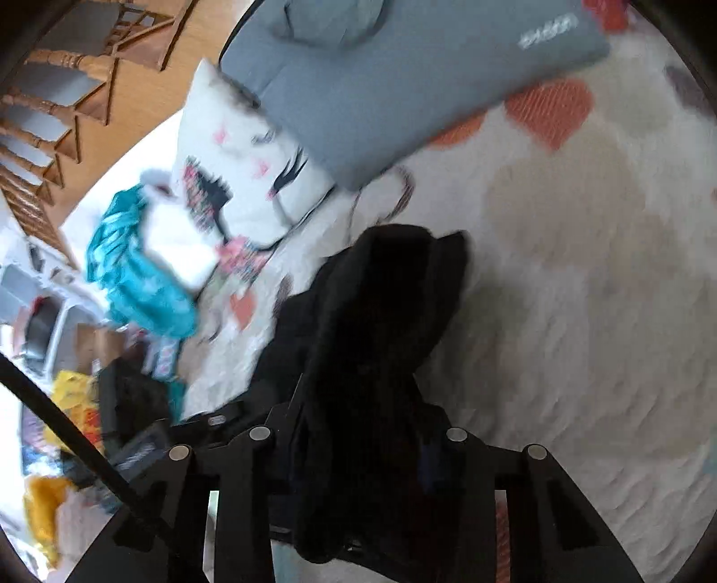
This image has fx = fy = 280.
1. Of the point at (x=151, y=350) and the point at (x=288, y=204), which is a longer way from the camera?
the point at (x=151, y=350)
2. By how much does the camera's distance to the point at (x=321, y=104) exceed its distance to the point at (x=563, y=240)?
12.7 cm
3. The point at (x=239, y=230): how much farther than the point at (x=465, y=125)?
21.9 cm
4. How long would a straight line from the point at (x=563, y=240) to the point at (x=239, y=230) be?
43.6 cm
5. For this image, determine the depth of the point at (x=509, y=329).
12.8 cm
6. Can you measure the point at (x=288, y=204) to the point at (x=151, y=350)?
87.6 cm
